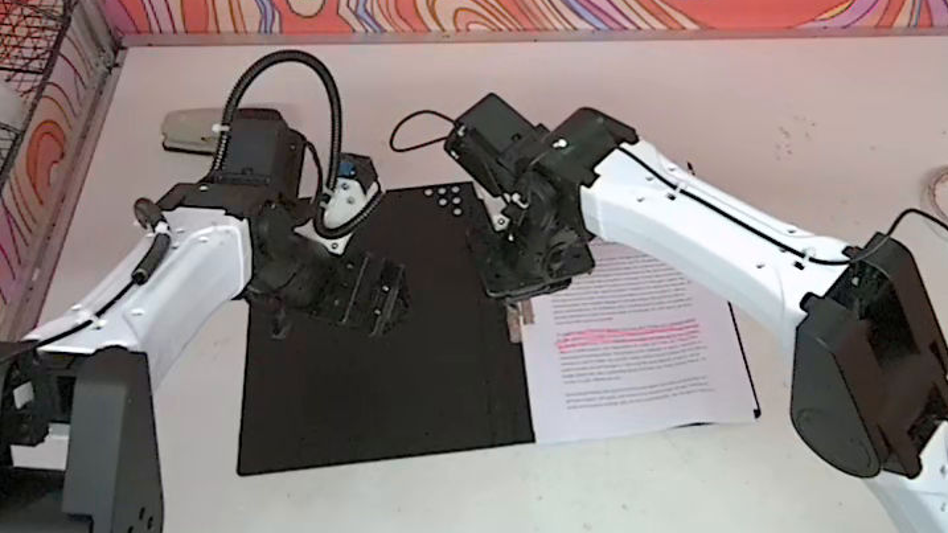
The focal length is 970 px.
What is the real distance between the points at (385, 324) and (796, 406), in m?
0.362
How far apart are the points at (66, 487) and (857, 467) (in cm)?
44.2
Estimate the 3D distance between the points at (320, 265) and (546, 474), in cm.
28.5
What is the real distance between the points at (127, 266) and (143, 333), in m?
0.074
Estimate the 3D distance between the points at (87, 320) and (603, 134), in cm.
35.5
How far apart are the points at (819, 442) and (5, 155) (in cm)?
62.9
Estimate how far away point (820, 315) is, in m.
0.556
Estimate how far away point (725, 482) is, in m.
0.881
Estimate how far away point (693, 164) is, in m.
1.107
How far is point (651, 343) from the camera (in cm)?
96.2
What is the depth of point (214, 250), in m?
0.617
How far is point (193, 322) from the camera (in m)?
0.590
